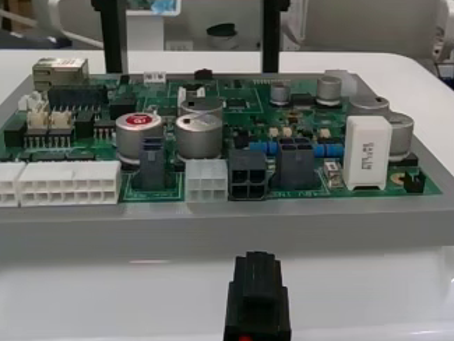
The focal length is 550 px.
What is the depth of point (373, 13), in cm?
180.3
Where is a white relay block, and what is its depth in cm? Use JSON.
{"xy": [38, 182], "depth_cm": 17.6}
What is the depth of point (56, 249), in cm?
17.6
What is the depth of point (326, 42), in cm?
183.5
